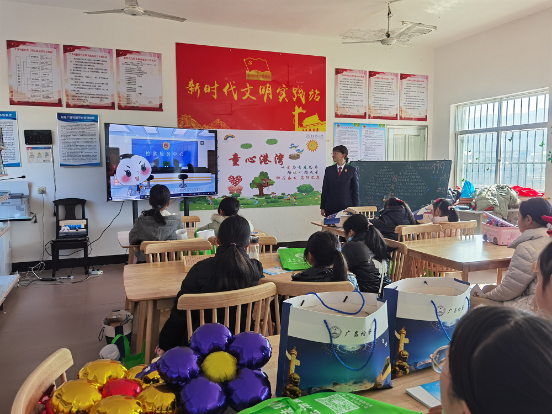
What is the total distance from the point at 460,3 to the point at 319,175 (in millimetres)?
2883

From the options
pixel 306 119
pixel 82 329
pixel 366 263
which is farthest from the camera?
pixel 306 119

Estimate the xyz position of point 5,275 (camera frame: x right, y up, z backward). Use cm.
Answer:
(-291, -73, -419)

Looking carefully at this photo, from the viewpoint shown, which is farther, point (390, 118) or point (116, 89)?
point (390, 118)

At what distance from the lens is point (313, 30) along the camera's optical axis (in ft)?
18.6

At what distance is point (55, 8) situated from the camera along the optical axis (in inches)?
184

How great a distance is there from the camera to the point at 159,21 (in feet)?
16.7

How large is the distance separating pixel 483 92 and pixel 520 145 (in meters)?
0.97

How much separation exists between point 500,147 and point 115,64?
18.1 feet

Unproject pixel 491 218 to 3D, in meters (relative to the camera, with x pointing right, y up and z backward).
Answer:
(1.79, -0.09, -3.24)

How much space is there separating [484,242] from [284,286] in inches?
93.2

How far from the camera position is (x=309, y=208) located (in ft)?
20.2

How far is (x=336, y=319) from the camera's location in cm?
83

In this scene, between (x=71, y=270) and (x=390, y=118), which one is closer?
(x=71, y=270)

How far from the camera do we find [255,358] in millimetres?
806

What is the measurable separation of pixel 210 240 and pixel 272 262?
48 cm

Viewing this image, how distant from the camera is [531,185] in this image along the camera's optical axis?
17.5 ft

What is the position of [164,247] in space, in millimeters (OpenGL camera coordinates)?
(-735, -267, -2564)

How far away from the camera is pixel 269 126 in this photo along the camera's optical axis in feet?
18.9

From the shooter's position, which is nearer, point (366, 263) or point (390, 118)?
point (366, 263)

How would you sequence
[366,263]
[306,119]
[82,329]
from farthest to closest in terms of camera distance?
[306,119]
[82,329]
[366,263]

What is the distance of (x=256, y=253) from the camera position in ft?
7.33

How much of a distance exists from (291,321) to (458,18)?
5790 millimetres
